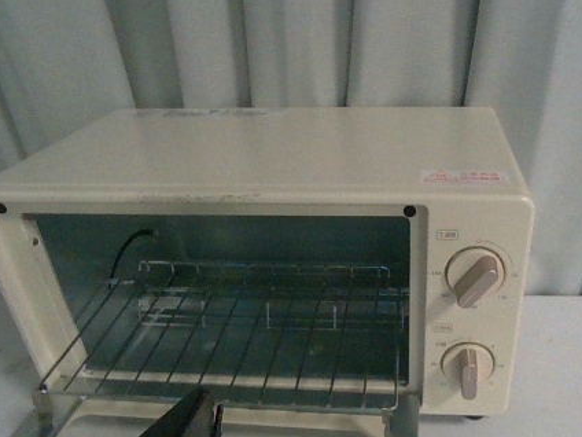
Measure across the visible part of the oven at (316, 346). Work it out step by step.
Real span ≈ 35.7 cm
Edges: (16, 321), (513, 363)
Apparent span = √((513 - 16)² + (363 - 321)²) = 499 px
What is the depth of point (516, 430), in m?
0.435
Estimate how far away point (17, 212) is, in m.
0.345
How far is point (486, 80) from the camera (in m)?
0.469
